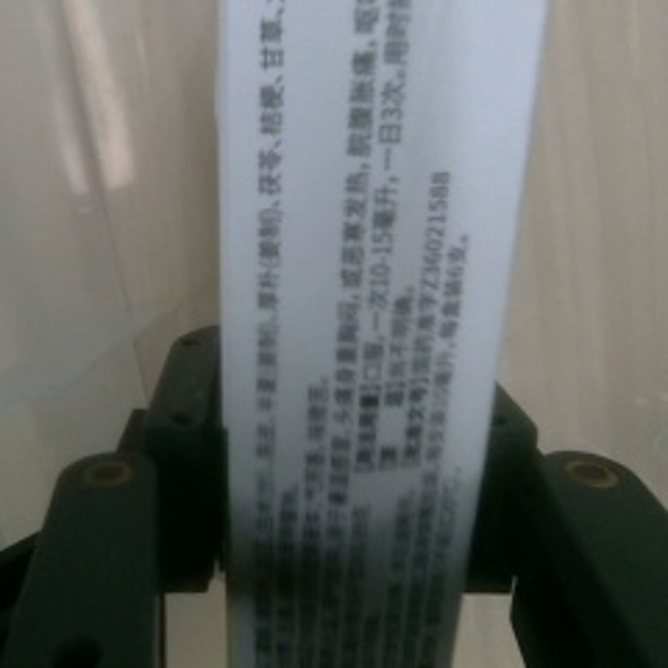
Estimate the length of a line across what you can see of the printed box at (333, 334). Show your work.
Physical span ≈ 3.0 cm
Endpoints: (221, 334), (502, 334)
Apparent span = 502 - 221 = 281 px
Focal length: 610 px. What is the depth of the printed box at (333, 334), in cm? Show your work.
Depth = focal length · physical span / apparent span = 610 · 3.0 / 281 = 6.5 cm
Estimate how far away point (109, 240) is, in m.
0.171
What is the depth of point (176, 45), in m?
0.159
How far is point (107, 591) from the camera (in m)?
0.053
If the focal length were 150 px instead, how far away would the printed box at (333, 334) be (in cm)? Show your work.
Depth = focal length · physical span / apparent span = 150 · 3.0 / 281 = 1.6 cm
